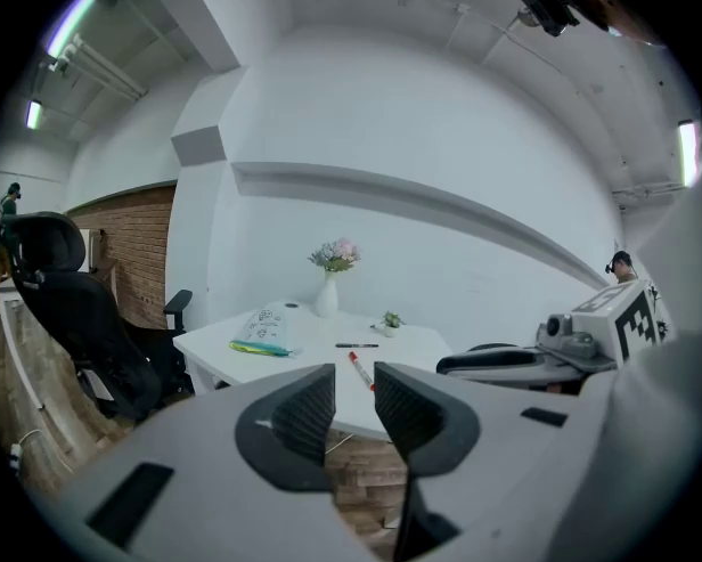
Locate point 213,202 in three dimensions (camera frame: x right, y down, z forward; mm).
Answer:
(-734, -422, 731)

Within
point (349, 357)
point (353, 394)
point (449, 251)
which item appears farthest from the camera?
point (449, 251)

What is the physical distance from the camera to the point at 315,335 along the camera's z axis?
54.6cm

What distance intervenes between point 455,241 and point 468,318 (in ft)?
1.722

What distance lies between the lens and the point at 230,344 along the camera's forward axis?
380mm

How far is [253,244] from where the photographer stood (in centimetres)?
94.0

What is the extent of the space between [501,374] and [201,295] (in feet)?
3.832

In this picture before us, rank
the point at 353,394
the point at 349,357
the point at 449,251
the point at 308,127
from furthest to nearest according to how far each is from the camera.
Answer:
the point at 449,251 → the point at 308,127 → the point at 349,357 → the point at 353,394

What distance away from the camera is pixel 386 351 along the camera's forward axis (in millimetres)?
511

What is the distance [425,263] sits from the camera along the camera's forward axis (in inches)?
37.85

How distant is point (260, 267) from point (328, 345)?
0.715m

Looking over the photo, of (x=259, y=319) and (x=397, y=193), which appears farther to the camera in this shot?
(x=397, y=193)

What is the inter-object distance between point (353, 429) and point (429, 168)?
1065mm

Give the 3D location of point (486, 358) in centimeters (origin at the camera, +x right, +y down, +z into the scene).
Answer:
(13.4, 7.7, 13.7)

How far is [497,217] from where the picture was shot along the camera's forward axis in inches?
33.46

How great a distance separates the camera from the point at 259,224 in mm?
925

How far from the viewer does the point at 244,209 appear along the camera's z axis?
912 mm

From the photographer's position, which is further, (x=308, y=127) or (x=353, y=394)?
(x=308, y=127)

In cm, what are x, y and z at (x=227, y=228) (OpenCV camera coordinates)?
(-72.0, -30.7, 85.7)

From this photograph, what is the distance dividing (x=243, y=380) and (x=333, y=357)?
231 millimetres

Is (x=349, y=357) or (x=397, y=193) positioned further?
(x=397, y=193)

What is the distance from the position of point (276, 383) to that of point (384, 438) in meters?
0.286

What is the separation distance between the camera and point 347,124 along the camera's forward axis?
72.0 centimetres
